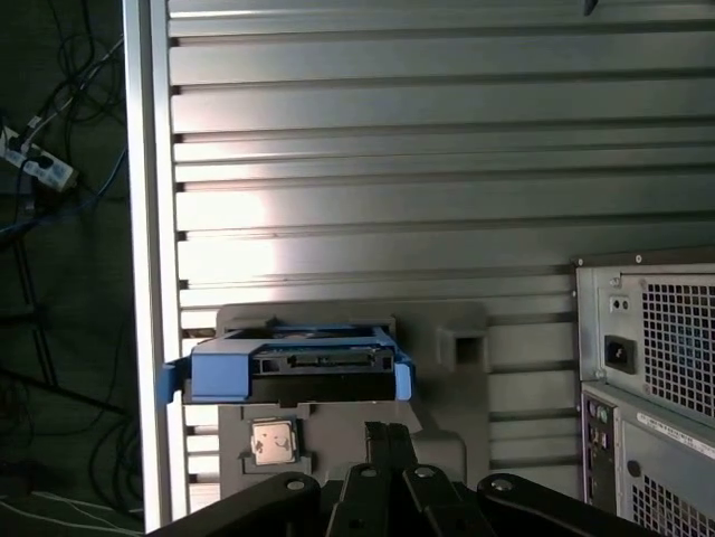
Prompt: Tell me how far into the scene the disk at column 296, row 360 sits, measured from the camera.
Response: 207 millimeters

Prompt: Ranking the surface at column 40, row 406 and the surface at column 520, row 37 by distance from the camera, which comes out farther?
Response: the surface at column 40, row 406

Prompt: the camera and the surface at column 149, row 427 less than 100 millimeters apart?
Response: no

